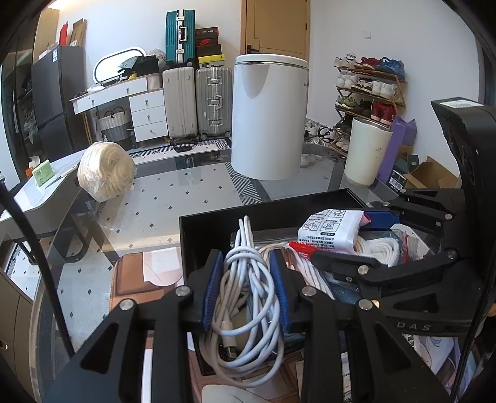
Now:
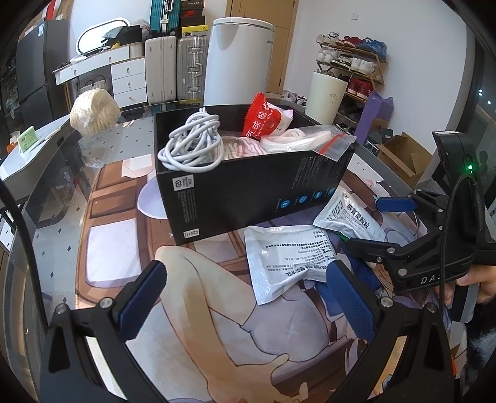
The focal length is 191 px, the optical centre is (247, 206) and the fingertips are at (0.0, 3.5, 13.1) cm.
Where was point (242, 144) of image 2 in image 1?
[292, 255]
